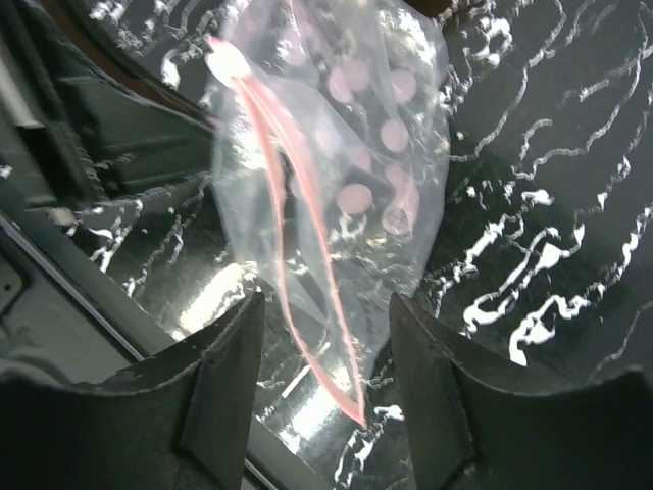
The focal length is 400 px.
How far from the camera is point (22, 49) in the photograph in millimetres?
151

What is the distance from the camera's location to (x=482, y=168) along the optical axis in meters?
0.330

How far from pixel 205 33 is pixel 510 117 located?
0.930ft

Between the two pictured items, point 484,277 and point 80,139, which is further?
point 484,277

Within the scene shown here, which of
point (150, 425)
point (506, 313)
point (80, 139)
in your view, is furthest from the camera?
point (506, 313)

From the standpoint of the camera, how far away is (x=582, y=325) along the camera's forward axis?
310mm

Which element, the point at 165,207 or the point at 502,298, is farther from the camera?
the point at 165,207

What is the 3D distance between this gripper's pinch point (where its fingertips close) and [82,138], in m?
0.135

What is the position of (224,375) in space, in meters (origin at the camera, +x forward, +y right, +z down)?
(0.092, -0.024, 0.029)

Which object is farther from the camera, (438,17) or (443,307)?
(438,17)

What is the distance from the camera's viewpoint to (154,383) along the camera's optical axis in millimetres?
70

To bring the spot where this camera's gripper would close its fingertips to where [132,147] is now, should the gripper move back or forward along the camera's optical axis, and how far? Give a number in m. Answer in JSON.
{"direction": "forward", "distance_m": 0.048}

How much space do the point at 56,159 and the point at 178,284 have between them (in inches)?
7.13

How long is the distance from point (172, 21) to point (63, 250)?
23.5 centimetres

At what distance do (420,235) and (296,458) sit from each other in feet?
0.682

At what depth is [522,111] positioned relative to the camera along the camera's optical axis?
33.1cm

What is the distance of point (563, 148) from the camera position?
325 millimetres

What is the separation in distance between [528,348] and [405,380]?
0.773ft

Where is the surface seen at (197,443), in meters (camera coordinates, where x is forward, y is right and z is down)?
(0.074, -0.025, 0.036)

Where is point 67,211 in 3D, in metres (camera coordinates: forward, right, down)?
(0.184, -0.122, -0.018)

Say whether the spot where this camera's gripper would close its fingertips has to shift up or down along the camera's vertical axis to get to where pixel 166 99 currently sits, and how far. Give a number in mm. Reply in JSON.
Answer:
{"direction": "up", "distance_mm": 94}

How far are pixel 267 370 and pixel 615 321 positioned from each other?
278 mm

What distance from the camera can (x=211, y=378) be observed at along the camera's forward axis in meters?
0.082

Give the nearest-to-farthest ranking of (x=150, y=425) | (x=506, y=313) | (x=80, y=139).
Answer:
(x=150, y=425)
(x=80, y=139)
(x=506, y=313)

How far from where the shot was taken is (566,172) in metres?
0.323

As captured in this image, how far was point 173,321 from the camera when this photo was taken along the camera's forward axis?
0.343 m

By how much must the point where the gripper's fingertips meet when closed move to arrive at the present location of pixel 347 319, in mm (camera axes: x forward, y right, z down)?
(176, 15, 37)
